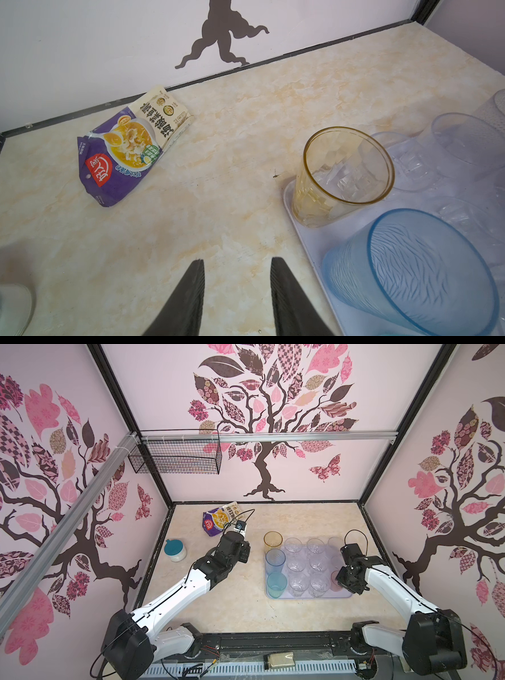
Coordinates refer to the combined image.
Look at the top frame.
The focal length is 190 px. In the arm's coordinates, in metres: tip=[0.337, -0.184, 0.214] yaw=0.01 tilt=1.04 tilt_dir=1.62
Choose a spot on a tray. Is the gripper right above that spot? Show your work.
Tray: pixel (308, 236)
Where the gripper would land: (246, 286)
Gap right in the picture: about 0.097 m
Gap up in the picture: about 0.058 m
Picture right, in the arm's axes = (cos(yaw), sin(yaw)) = (cos(0.01), sin(0.01)) = (1.000, 0.010)
Picture up, in the arm's axes = (-sin(yaw), cos(yaw)) = (-0.010, 1.000)
Move = gap right * picture right + gap up * picture up = 0.097 * (1.000, 0.010) + 0.058 * (-0.010, 1.000) = (0.096, 0.059) m
New position = tip + move = (0.337, -0.184) + (0.096, 0.059) = (0.433, -0.125) m
Length of the move = sqrt(0.096^2 + 0.059^2) = 0.113 m
Lined up (within 0.02 m)? 0.113 >= 0.02, so no
